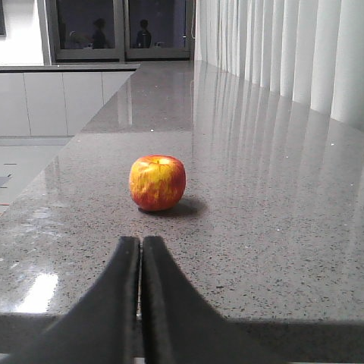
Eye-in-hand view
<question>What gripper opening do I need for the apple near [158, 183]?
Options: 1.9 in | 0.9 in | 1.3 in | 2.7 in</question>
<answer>2.7 in</answer>
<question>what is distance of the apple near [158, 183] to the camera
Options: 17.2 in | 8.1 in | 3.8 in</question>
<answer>17.2 in</answer>
